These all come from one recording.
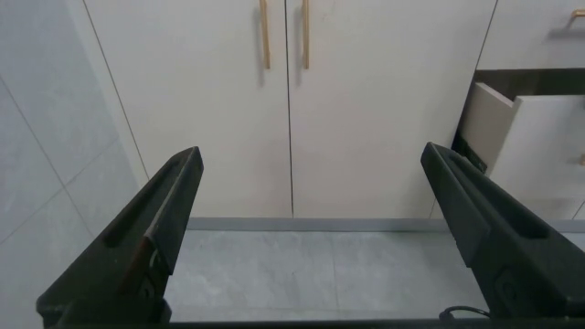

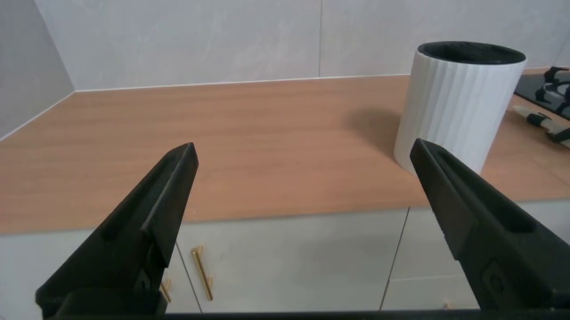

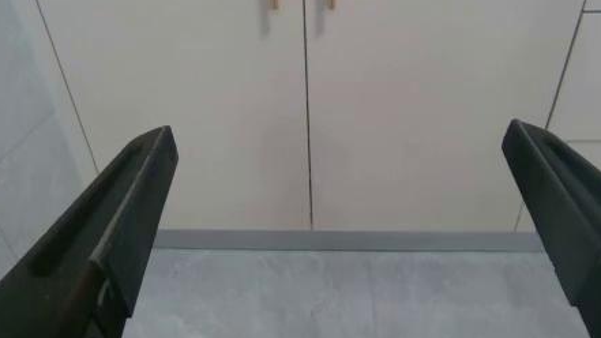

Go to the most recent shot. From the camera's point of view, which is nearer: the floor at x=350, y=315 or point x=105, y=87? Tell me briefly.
Closer: point x=105, y=87
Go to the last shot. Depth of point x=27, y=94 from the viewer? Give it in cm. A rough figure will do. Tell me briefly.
Roughly 72 centimetres.
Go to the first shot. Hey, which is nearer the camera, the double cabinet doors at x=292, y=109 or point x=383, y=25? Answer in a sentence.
Point x=383, y=25 is in front.
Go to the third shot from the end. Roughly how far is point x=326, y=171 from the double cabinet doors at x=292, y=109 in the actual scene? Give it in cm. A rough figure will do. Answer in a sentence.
I'd say 21 centimetres.
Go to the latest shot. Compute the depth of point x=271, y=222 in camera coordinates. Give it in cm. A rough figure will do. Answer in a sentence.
I'd estimate 94 centimetres.
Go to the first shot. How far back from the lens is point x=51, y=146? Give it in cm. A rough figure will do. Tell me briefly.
57 centimetres from the camera.
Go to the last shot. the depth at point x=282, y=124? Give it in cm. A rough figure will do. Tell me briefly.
78 centimetres or so.
